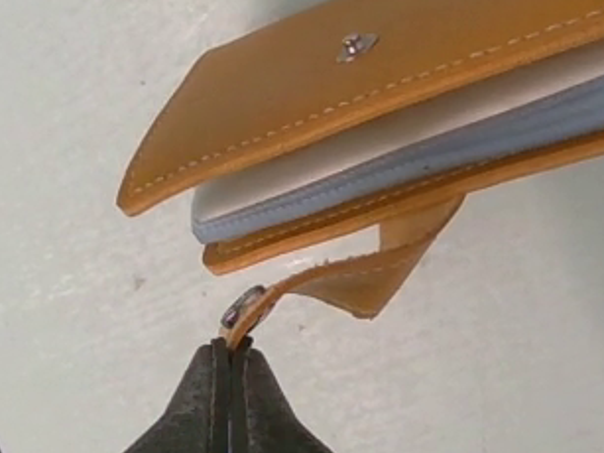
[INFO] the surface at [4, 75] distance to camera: 27 centimetres
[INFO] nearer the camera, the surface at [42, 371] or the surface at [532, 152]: the surface at [532, 152]
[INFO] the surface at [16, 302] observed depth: 28 centimetres
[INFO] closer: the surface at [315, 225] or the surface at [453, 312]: the surface at [315, 225]
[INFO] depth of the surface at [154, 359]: 26 centimetres
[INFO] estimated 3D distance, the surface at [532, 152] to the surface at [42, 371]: 19 centimetres
